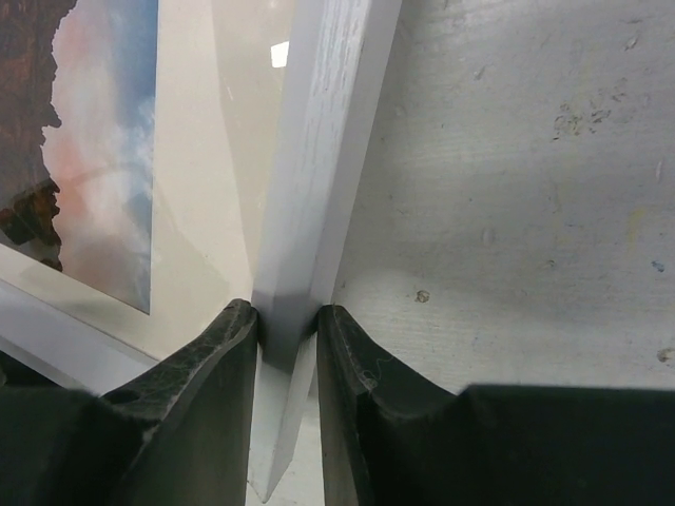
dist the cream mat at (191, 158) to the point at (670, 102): 15.2 cm
